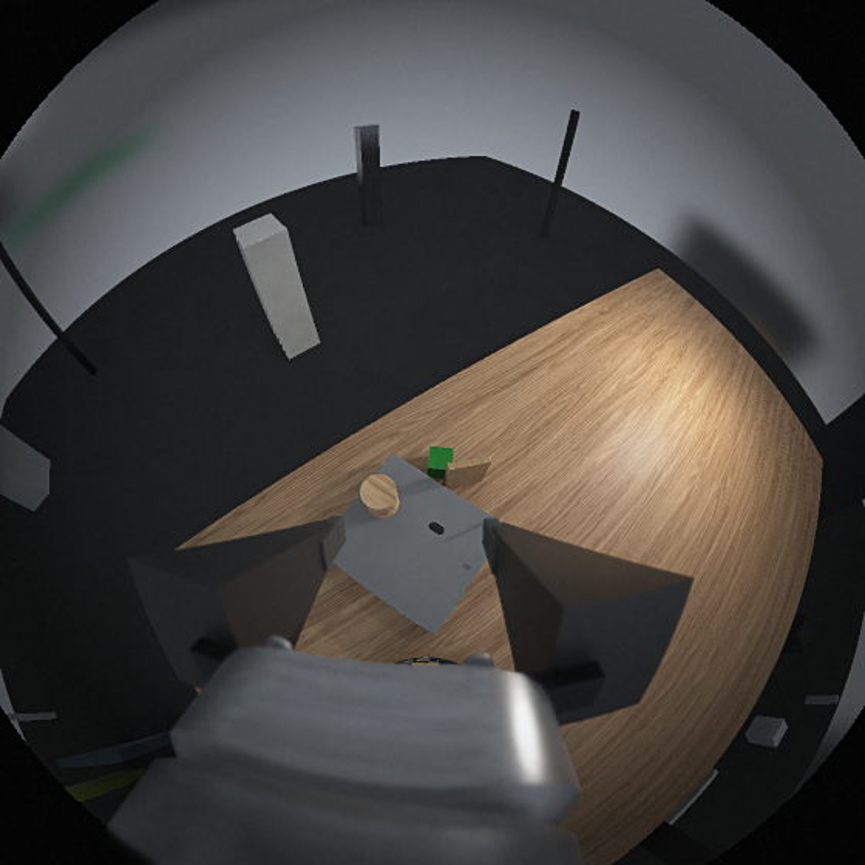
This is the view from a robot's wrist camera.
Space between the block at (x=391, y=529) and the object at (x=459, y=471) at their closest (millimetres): 9
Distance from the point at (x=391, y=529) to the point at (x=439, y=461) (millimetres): 134
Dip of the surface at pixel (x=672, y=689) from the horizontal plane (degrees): 0
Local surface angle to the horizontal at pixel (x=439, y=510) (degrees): 0
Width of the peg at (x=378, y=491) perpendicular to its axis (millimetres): 51
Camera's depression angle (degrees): 62
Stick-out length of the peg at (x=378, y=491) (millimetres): 56
